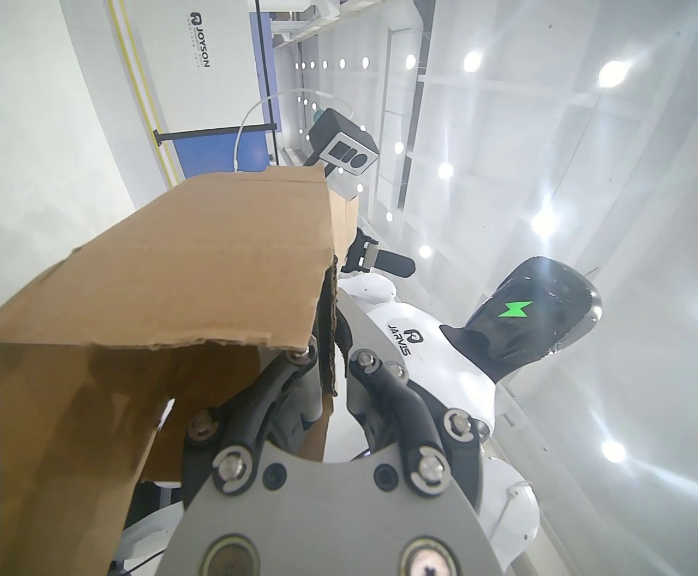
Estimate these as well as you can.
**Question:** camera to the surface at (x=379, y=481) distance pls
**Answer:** About 0.06 m from the camera.

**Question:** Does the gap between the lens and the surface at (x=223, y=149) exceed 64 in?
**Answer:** yes

